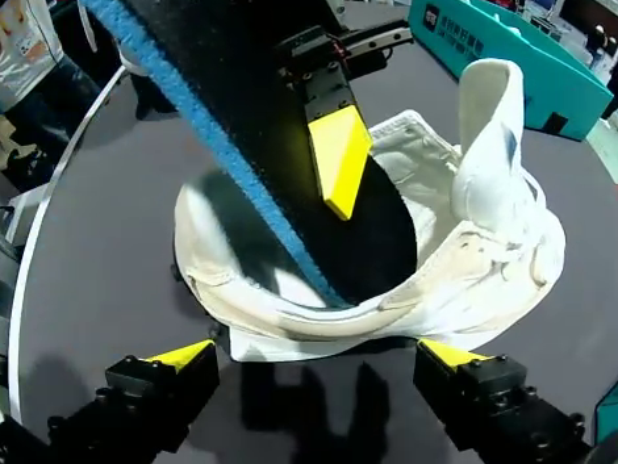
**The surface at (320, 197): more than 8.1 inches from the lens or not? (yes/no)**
No.

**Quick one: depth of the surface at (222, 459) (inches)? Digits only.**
5.4

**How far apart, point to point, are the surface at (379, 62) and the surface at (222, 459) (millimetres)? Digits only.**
274

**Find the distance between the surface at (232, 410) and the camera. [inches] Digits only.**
6.1

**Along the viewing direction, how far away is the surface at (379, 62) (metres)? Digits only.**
0.140

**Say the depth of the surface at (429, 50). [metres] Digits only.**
0.432

